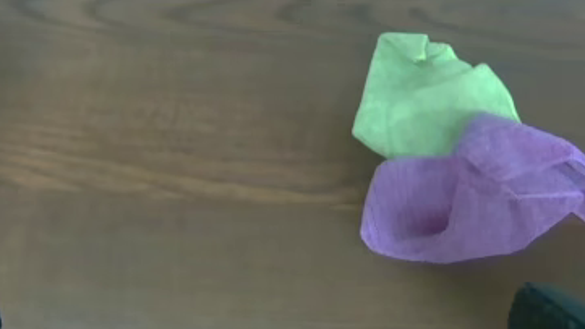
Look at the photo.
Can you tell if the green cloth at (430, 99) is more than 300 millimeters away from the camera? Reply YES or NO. YES
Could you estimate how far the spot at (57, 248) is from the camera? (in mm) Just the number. 476
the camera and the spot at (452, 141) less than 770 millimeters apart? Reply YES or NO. YES
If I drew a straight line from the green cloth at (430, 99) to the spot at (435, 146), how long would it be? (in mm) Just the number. 52
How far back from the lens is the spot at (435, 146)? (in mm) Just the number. 546
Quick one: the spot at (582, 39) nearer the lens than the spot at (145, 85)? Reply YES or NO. NO
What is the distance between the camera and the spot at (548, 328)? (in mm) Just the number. 89
